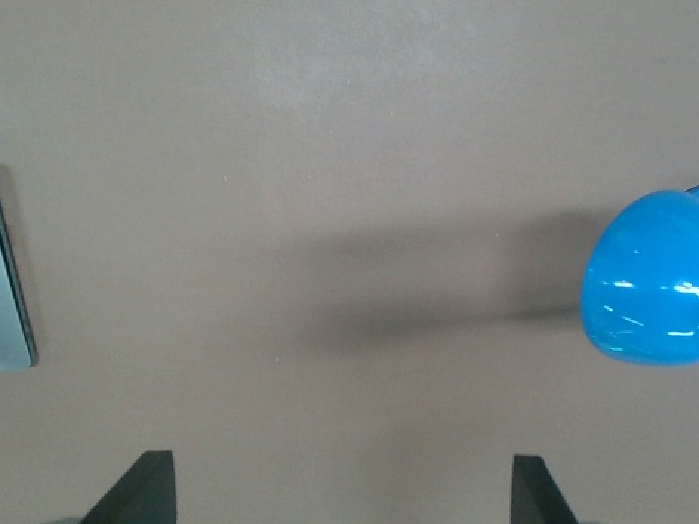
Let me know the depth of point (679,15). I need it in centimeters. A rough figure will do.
49 cm.
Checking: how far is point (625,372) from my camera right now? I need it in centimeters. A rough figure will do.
57 cm.
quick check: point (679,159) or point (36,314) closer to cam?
Point (679,159).
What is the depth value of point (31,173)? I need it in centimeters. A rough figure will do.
57 cm.
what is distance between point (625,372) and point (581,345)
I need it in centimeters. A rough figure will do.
6 cm.
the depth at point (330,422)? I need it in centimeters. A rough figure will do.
61 cm.
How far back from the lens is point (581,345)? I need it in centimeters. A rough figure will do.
57 cm.
